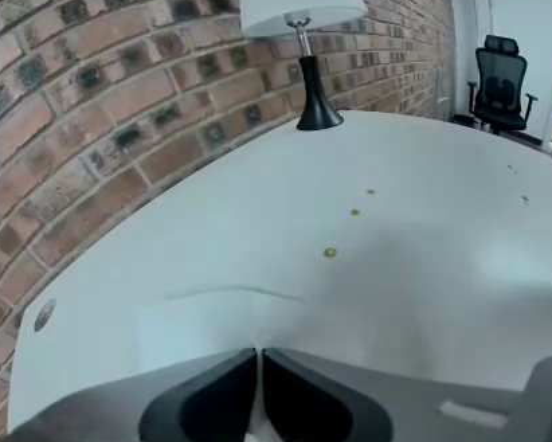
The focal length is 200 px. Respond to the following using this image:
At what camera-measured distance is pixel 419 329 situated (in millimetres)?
96

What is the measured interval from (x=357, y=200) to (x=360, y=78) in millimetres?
674

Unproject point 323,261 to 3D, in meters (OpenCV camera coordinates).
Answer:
(0.036, 0.030, 0.150)

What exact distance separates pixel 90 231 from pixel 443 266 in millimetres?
462

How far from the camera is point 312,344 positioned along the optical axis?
0.116 m

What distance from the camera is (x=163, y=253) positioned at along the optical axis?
0.204 metres

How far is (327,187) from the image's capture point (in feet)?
0.740

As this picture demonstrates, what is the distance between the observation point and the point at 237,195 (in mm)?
259

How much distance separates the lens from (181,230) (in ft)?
0.754

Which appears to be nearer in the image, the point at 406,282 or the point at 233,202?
the point at 406,282

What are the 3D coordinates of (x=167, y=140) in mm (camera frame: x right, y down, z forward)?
(-187, -147, 321)

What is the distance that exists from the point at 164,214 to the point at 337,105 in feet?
1.924

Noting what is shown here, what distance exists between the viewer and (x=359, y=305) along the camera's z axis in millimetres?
117

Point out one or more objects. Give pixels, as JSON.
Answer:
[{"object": "office chair", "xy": [497, 83]}]

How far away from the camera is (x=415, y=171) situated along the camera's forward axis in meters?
0.215

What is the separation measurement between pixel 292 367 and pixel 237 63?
476 millimetres

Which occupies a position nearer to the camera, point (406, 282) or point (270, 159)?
point (406, 282)

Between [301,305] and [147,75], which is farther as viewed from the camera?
[147,75]
